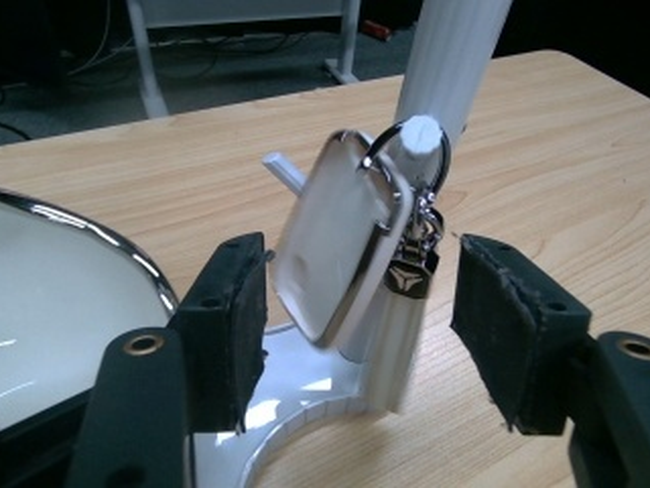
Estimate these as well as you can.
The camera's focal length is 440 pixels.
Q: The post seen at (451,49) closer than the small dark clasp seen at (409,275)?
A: yes
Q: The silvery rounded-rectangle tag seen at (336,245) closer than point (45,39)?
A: yes
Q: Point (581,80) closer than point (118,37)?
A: yes
